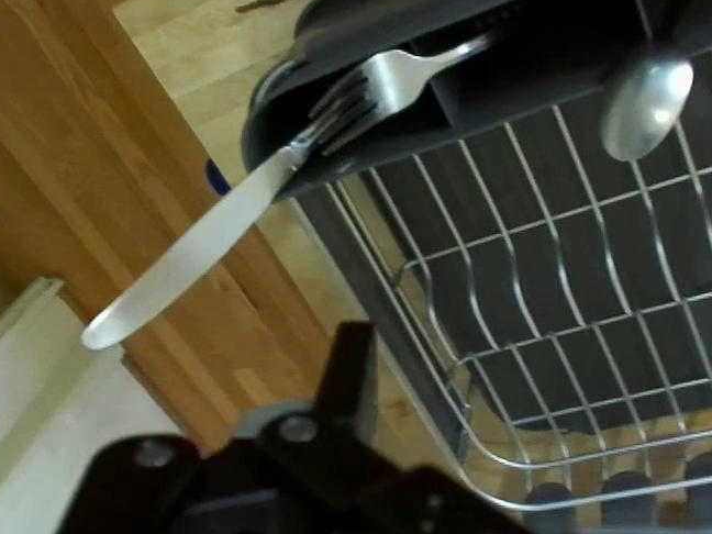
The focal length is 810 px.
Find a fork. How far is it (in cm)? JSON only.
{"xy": [379, 88], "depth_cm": 35.7}
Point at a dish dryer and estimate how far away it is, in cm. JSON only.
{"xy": [599, 293], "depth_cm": 53.8}
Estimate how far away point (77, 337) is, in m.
1.944
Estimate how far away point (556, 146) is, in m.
0.481
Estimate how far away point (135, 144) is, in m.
1.713
